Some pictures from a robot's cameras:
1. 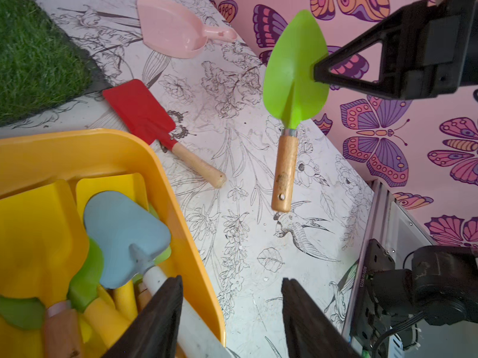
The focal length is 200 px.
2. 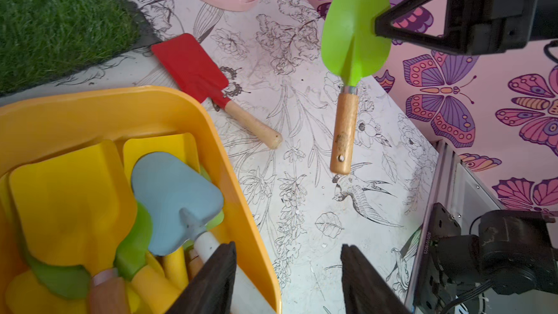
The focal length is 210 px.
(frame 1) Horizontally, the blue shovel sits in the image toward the left.
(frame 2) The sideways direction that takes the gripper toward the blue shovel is left.
